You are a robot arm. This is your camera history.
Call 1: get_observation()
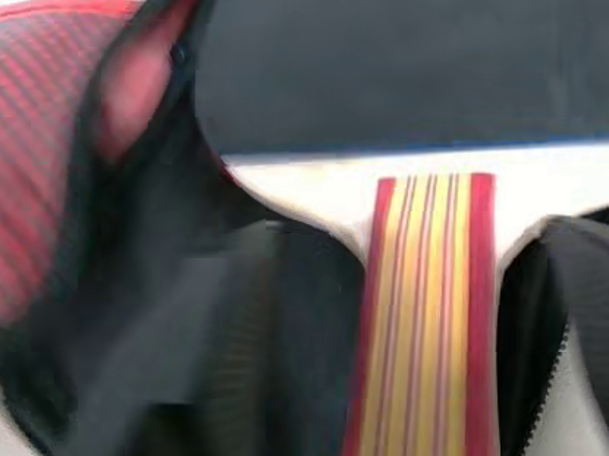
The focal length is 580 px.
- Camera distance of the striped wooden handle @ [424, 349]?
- That's 10.5 centimeters.
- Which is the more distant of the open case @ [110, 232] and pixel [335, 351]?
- the open case @ [110, 232]
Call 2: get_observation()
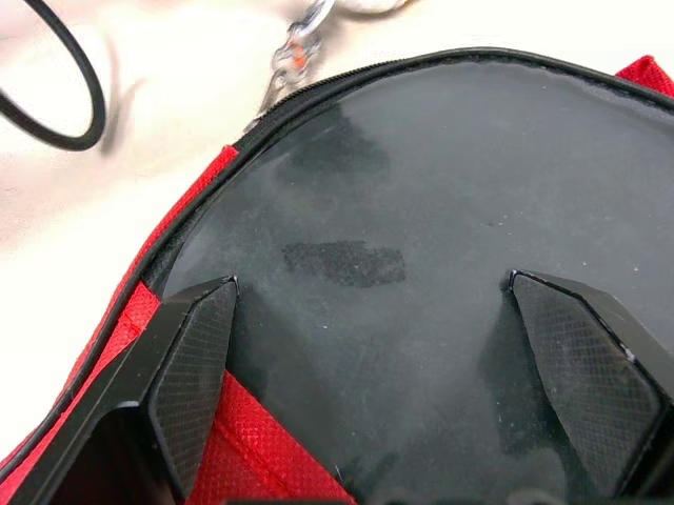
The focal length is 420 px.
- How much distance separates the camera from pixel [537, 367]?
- Somewhere near 8.9 centimeters.
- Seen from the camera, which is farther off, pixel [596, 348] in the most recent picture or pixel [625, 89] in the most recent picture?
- Pixel [625, 89] in the most recent picture is deeper.
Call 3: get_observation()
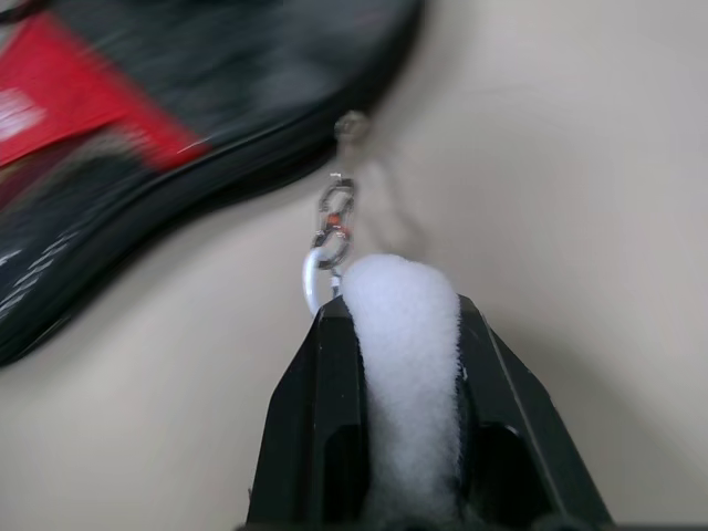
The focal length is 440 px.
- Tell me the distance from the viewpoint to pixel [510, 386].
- About 6.3 centimeters from the camera.
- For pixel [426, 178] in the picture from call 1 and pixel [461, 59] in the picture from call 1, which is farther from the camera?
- Looks like pixel [461, 59] in the picture from call 1.
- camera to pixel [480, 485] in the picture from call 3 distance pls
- The depth is 6.1 centimeters.
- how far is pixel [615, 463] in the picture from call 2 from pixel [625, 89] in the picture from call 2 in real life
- The distance is about 11.8 centimeters.
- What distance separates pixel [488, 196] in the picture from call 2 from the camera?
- It's about 11.6 centimeters away.
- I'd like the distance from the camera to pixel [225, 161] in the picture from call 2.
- Maybe 12.0 centimeters.
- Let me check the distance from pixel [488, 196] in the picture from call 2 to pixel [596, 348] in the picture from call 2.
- 5.6 centimeters
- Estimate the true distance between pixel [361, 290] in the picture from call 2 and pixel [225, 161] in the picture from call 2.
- ~5.5 centimeters
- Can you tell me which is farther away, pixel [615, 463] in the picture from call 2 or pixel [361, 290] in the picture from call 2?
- That would be pixel [361, 290] in the picture from call 2.
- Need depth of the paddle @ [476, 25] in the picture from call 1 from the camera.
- 15.8 centimeters or so.
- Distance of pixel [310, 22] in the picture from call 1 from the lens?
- The camera is 18.1 centimeters from pixel [310, 22] in the picture from call 1.
